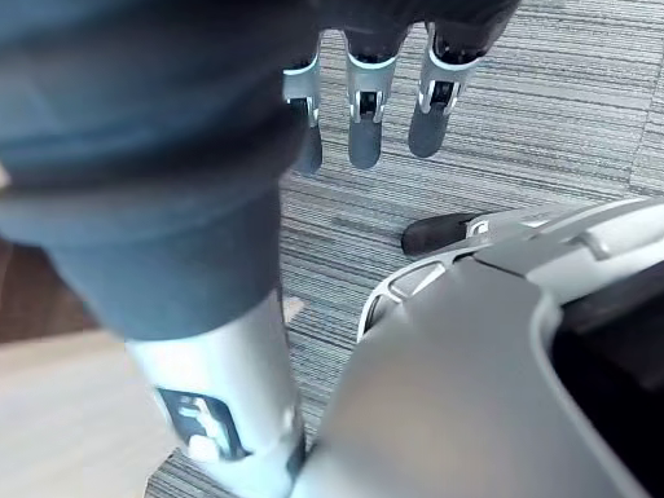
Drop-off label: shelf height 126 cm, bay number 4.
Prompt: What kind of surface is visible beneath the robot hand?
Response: There is a carpeted floor beneath the robot hand.

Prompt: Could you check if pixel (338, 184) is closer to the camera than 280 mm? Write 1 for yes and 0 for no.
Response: 0

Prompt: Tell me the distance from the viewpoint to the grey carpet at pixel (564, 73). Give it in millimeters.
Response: 553 mm.

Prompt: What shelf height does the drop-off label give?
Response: The label gives a shelf height of 126 cm.

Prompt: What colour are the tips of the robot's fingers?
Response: Dark grey or black

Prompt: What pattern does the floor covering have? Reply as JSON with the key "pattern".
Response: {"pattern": "thin streaky lines"}

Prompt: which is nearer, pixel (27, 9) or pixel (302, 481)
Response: Pixel (27, 9).

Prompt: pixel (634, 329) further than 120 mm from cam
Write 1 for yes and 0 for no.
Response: 0

